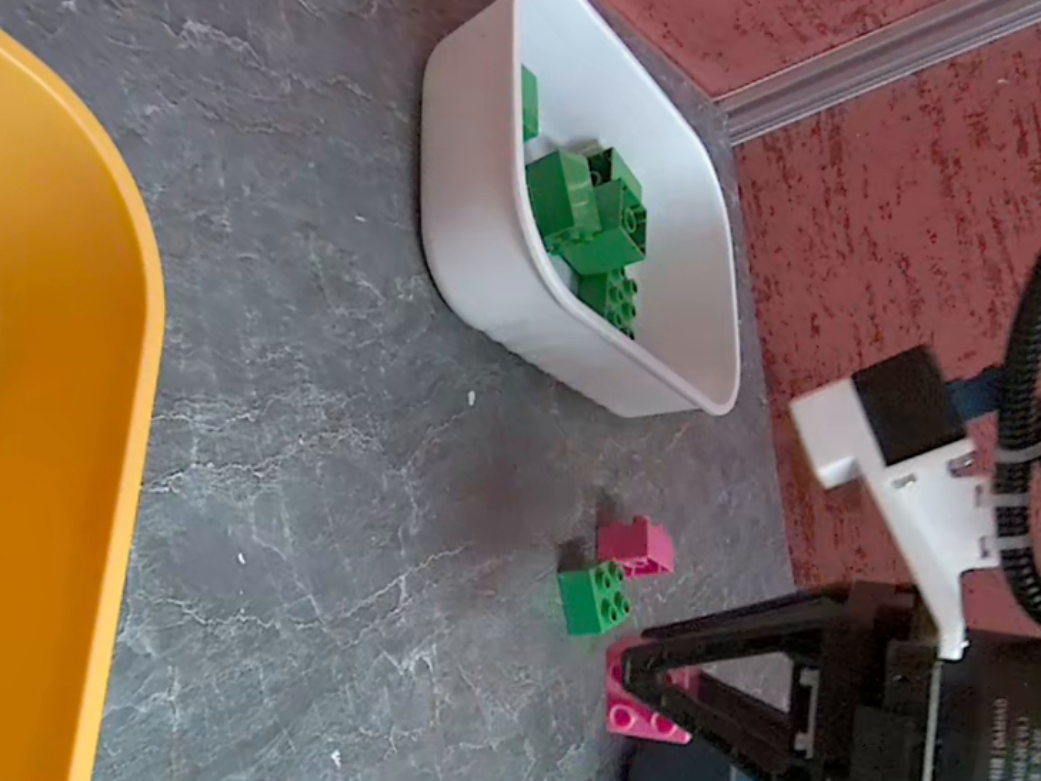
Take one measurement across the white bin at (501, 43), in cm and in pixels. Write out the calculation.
True size ≈ 25.5 cm
Edges: (434, 51), (731, 406)
Size in the image = sqrt((731 - 434)^2 + (406 - 51)^2) = 463 px
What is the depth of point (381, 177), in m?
0.43
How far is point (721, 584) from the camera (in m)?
0.68
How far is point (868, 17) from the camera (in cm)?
78.7
